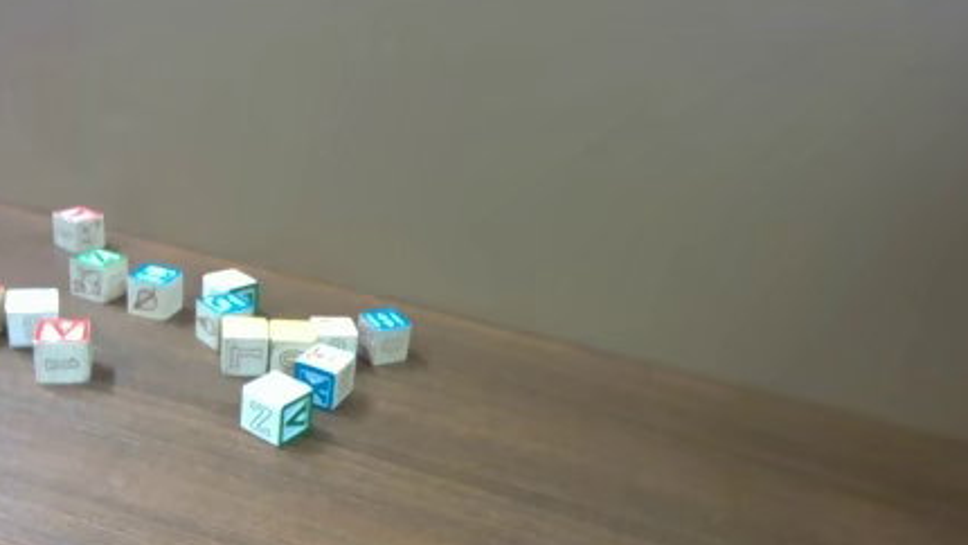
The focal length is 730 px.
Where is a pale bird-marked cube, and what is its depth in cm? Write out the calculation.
Pixel: (275, 406)
Opposite edges: (276, 372), (276, 444)
Apparent size = 444 - 372 = 72 px
Physical size ≈ 4.3 cm
Depth = focal length × physical size / apparent size = 730 × 4.3 / 72 = 43.6 cm
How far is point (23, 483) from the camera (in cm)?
36.6
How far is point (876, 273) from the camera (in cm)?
57.0
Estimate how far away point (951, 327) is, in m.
0.575
